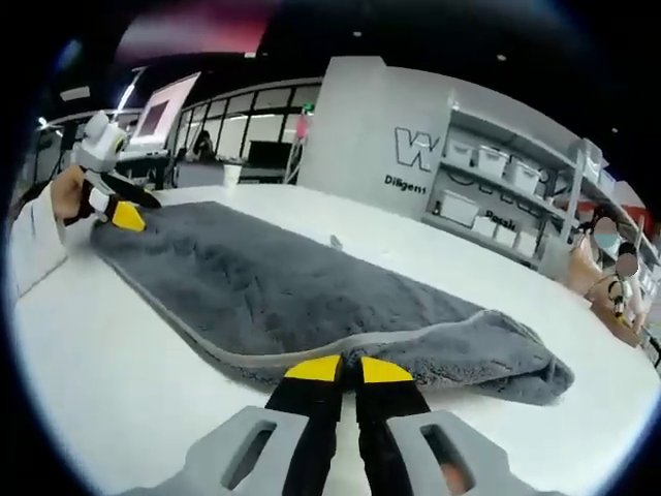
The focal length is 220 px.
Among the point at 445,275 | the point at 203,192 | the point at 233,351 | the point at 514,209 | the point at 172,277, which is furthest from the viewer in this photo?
the point at 514,209

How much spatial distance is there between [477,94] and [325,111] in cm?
200.9

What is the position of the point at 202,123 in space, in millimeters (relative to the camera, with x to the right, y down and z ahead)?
(-3717, -3588, 4143)

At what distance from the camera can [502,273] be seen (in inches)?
19.85

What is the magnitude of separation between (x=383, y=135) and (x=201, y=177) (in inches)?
88.16

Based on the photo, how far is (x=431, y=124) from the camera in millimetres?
2125

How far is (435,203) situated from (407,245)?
205.4 cm

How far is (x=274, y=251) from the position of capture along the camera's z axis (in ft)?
0.934

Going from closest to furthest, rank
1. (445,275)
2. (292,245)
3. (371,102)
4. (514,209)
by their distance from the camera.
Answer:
(292,245) < (445,275) < (514,209) < (371,102)

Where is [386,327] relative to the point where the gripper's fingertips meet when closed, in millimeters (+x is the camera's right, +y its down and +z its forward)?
(30, 9, 65)

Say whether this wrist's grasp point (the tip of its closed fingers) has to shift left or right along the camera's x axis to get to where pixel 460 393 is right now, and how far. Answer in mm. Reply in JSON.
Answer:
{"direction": "right", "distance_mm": 80}

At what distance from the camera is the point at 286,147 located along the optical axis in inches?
122.18

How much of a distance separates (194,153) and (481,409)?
3547 mm

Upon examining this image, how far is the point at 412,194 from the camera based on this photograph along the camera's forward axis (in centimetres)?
245.9

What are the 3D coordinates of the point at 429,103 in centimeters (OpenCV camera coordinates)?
(106.0, -187.9, 203.4)

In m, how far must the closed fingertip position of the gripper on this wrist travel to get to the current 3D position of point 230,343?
0.089

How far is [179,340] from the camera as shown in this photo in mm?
116

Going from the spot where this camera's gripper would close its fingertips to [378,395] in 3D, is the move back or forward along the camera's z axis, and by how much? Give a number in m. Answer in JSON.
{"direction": "back", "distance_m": 0.056}

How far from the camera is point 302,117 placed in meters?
2.375

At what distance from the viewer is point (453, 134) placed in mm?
2008

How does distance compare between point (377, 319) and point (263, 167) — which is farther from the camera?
point (263, 167)

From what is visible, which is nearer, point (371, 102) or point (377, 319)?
point (377, 319)

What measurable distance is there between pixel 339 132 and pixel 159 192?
2.515m

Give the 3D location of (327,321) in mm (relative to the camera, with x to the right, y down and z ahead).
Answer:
(-12, 55, 182)

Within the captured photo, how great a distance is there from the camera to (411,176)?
240.6cm

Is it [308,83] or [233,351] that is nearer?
[233,351]

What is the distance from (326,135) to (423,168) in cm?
130.6
